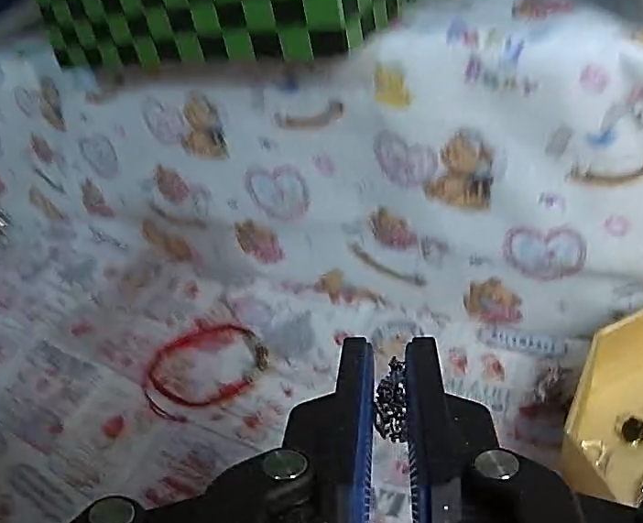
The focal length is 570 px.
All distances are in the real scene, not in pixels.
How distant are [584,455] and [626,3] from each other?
167 mm

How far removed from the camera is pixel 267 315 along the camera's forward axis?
0.975 ft

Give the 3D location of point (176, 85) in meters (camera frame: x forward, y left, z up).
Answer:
(0.262, 0.073, 0.085)

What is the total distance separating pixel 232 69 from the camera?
241mm

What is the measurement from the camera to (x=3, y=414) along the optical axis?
0.863 feet

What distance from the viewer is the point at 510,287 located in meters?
0.247

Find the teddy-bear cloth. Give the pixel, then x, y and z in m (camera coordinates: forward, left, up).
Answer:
(571, 177), at (0.200, -0.096, 0.032)

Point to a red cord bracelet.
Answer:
(199, 373)

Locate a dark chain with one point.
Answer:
(389, 400)

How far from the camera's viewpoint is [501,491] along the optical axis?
0.074 metres

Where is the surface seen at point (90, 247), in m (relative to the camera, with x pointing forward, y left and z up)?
(0.385, 0.168, 0.007)

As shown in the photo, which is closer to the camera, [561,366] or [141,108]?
[561,366]

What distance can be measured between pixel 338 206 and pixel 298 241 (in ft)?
0.129

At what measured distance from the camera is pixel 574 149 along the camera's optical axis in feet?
0.630

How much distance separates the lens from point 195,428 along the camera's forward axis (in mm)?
247

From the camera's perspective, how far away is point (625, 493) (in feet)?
0.581

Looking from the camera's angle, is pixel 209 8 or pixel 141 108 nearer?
pixel 209 8

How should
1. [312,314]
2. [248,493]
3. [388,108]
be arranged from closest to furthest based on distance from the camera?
1. [248,493]
2. [388,108]
3. [312,314]

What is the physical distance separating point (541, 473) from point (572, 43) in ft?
0.503
